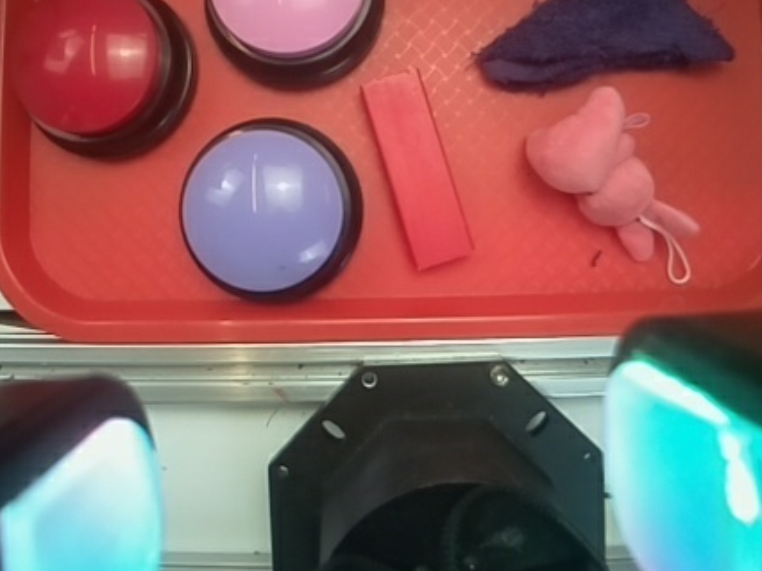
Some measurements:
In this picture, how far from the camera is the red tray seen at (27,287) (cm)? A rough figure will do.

Roughly 28 centimetres.

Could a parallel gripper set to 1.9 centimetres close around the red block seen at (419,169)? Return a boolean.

False

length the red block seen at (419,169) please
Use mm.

Roughly 92 millimetres.

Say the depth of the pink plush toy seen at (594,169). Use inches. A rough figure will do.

Roughly 10 inches.

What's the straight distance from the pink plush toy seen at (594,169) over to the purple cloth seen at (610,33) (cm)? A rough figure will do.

Roughly 7 centimetres.

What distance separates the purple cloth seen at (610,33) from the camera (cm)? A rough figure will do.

Roughly 27 centimetres.

